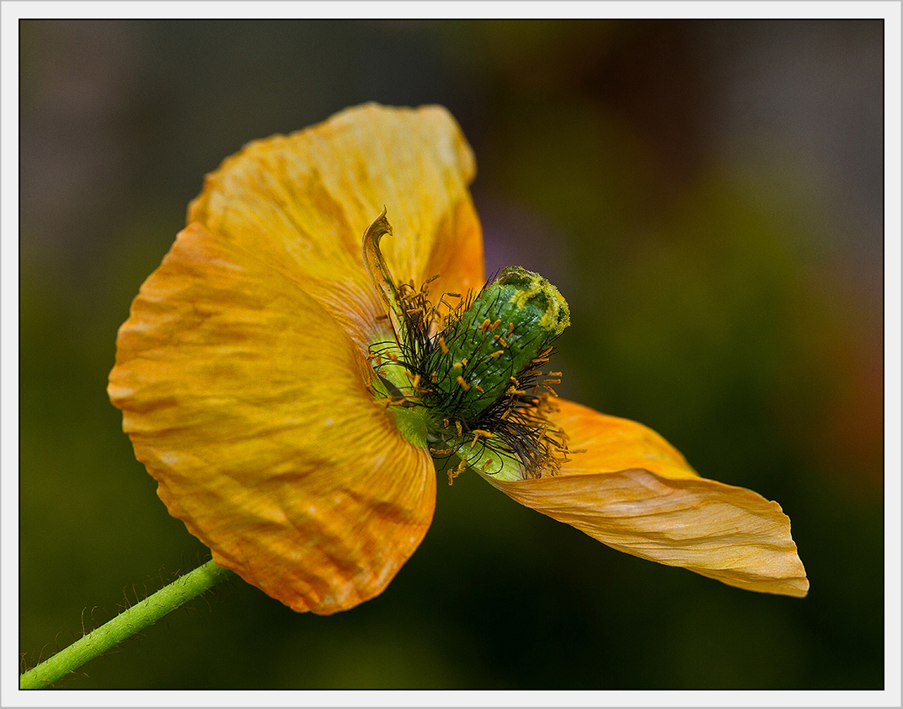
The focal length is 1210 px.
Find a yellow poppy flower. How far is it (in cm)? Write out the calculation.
Location: (341, 402)
Opposite edges: (162, 266), (802, 592)
Apparent span = √((802 - 162)² + (592 - 266)²) = 718 px
True span ≈ 6.2 cm
Distance from the camera = focal length × true span / apparent span = 1210 × 6.2 / 718 = 10.4 cm
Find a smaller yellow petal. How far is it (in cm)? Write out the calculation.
Location: (663, 506)
Opposite edges: (484, 476), (804, 571)
Apparent span = √((804 - 484)² + (571 - 476)²) = 334 px
True span ≈ 2.8 cm
Distance from the camera = focal length × true span / apparent span = 1210 × 2.8 / 334 = 10.1 cm
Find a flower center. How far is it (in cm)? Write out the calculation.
Location: (472, 369)
Opposite edges: (375, 223), (542, 472)
Apparent span = √((542 - 375)² + (472 - 223)²) = 300 px
True span ≈ 2.9 cm
Distance from the camera = focal length × true span / apparent span = 1210 × 2.9 / 300 = 11.7 cm
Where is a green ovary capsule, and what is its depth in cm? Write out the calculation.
Location: (494, 344)
Opposite edges: (437, 413), (547, 281)
Apparent span = √((547 - 437)² + (413 - 281)²) = 172 px
True span ≈ 1.6 cm
Distance from the camera = focal length × true span / apparent span = 1210 × 1.6 / 172 = 11.3 cm
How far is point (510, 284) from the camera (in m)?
0.112
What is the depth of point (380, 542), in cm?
10.1
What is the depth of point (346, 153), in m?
0.133
